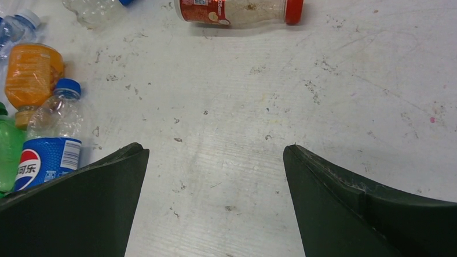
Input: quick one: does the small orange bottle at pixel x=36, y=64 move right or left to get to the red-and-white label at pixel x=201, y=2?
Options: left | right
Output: right
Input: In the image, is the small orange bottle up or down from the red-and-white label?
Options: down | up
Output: down
